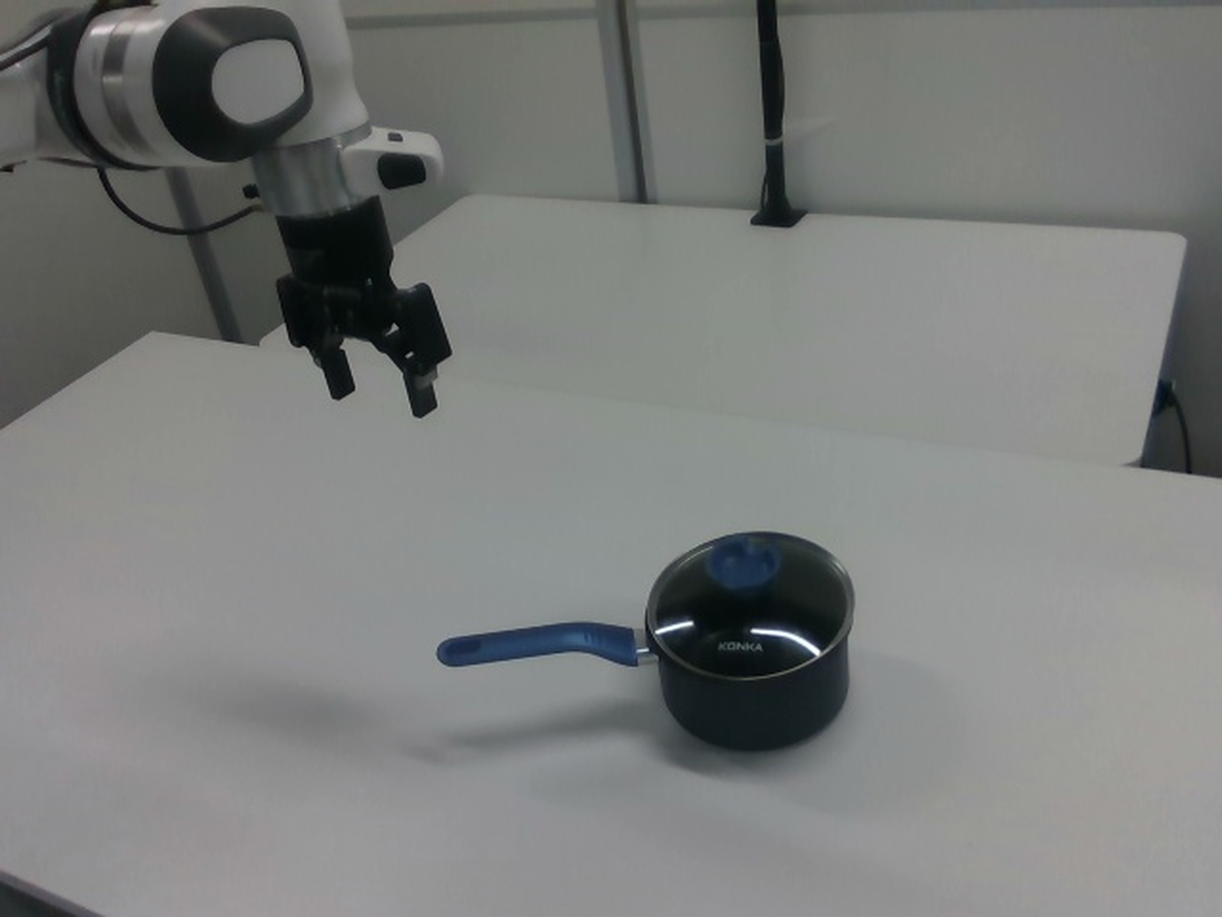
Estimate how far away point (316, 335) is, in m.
0.897
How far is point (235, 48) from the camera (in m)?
0.686
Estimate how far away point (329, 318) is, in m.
0.873
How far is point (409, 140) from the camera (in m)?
0.817
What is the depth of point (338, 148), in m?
0.786
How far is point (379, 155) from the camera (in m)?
0.797
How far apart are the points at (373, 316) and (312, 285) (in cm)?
4.9
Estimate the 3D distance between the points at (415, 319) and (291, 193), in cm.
12.0
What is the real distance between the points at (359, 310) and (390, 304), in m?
0.026
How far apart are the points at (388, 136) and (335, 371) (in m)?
0.204
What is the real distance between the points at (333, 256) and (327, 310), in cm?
6.0
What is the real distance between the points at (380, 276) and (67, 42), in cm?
24.5
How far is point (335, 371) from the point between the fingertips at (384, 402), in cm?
5.0
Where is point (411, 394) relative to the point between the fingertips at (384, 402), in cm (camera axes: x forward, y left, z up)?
-4.4, -2.9, 0.4
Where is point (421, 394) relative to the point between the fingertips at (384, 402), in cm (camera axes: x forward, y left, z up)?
-4.3, -3.6, 0.4
